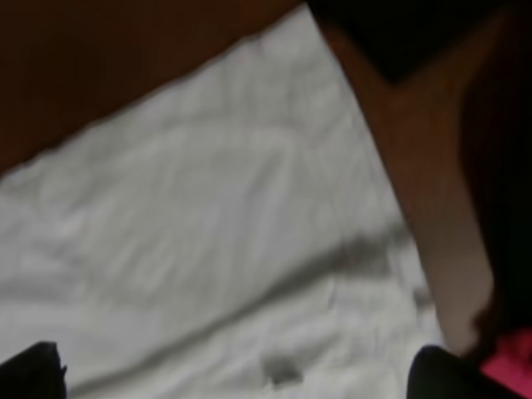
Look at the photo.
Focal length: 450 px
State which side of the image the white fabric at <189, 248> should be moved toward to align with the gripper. right
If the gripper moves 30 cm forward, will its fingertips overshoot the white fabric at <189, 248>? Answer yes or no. yes
